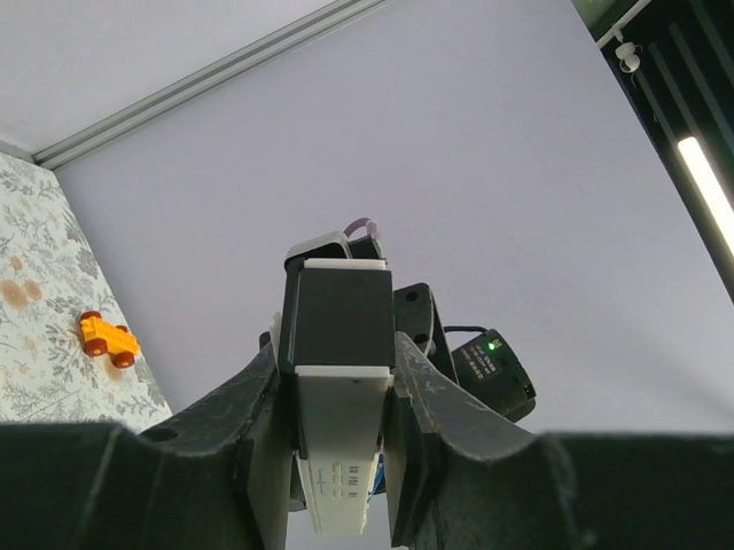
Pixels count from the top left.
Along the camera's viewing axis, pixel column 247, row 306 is 85 centimetres out.
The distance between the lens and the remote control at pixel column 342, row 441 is 12 centimetres.
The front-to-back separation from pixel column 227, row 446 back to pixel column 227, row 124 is 80 centimetres.
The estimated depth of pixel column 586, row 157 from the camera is 86 centimetres.
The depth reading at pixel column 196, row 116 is 86 centimetres.
